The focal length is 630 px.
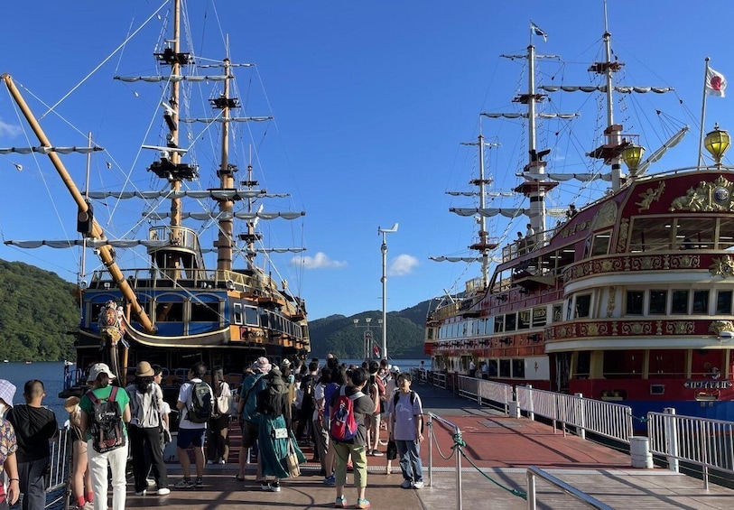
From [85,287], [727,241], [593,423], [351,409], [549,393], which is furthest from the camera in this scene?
[85,287]

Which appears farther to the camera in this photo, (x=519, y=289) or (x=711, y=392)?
(x=519, y=289)

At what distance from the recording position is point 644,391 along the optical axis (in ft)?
55.7

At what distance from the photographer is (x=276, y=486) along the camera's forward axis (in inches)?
316

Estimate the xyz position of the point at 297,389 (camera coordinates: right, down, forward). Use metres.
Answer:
(-1.19, 2.30, 10.73)

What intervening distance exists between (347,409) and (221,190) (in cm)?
2595

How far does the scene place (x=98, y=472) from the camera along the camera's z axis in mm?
6363

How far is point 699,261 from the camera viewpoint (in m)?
16.7

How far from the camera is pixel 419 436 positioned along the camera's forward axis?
8.25 m

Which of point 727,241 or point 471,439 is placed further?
point 727,241

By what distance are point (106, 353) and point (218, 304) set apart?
20.3 feet

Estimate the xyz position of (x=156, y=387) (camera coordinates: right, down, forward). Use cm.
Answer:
(-263, 166, 786)

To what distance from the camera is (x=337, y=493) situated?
7.38 meters

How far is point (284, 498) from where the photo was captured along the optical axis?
7645mm

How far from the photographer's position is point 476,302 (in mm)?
32312

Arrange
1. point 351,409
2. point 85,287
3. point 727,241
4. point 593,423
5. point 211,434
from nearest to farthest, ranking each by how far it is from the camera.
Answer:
point 351,409 < point 211,434 < point 593,423 < point 727,241 < point 85,287

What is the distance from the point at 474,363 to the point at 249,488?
25.4 meters

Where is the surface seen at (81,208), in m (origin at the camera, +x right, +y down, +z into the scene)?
(-8.35, -1.37, 18.39)

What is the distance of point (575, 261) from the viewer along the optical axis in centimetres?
1978

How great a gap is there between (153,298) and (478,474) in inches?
672

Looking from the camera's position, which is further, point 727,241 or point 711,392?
point 727,241

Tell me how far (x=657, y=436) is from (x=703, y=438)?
1613mm

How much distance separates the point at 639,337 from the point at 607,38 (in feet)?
80.3
